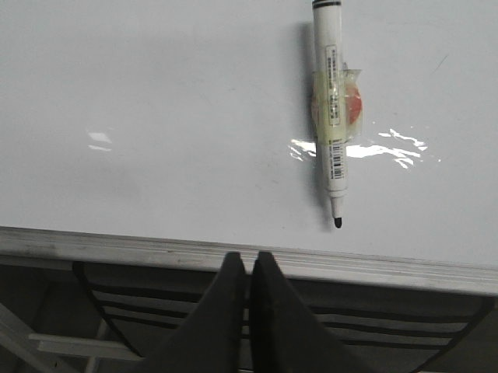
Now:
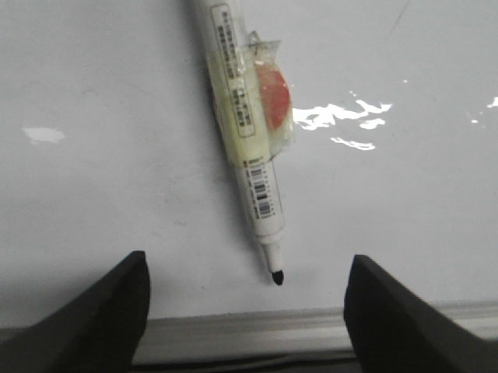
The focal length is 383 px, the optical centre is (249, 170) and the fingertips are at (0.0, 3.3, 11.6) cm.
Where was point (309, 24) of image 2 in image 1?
[380, 62]
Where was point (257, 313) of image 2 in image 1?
[318, 251]
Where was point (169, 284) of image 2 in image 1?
[261, 222]
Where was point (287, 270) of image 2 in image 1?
[344, 221]
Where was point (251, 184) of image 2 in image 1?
[332, 155]
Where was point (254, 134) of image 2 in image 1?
[339, 124]
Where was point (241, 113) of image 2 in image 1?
[333, 110]
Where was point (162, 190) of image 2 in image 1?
[267, 158]
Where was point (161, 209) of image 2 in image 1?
[264, 170]
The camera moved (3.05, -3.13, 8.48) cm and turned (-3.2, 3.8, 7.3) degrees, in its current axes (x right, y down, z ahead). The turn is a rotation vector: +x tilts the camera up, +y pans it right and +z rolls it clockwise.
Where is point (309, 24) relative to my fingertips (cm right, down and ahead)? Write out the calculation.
In image 1: (380, 62)
Lens distortion: small
Corrected for the turn = (380, 62) rotated by (3.2, -3.8, -7.3) degrees = (338, 27)
Shift in x = 338 - 309 = 29 px
Pixels from centre = 338 - 249 = 89 px
Depth = (focal length · move right - pixels from centre · move ahead) / shift = (383 · 3.05 - 89 · 8.48) / 29 = (1168.15 - 754.72) / 29 = 413.43 / 29 = 14.3 cm
Right of the camera = (x - centre x) · depth / focal length = (309 - 249) · 14.3 / 383 = 2.2 cm
Down from the camera = (y - centre y) · depth / focal length = (24 - 170) · 14.3 / 383 = -5.5 cm
Offset = (right, down, depth) - fingertips = (2.2, -5.5, 14.3) - (0.0, 3.3, 11.6) = (2.2, -8.8, 2.7) cm
Is that point where the fingertips would close? no
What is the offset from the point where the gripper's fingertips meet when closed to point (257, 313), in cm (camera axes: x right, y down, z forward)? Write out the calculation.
In image 1: (318, 251)
Lens distortion: small
Corrected for the turn = (318, 251) rotated by (3.2, -3.8, -7.3) degrees = (300, 221)
Shift in y = 221 - 313 = -92 px
Pixels from centre = 221 - 170 = 51 px
Depth = (focal length · move down - pixels from centre · move ahead) / shift = (383 · (-3.13) - 51 · 8.48) / (-92) = (-1198.79 - 432.48) / (-92) = -1631.27 / (-92) = 17.7 cm
Right of the camera = (x - centre x) · depth / focal length = (257 - 249) · 17.7 / 383 = 0.4 cm
Down from the camera = (y - centre y) · depth / focal length = (313 - 170) · 17.7 / 383 = 6.6 cm
Offset = (right, down, depth) - fingertips = (0.4, 6.6, 17.7) - (0.0, 3.3, 11.6) = (0.4, 3.3, 6.1) cm
Is that point where the fingertips would close? no
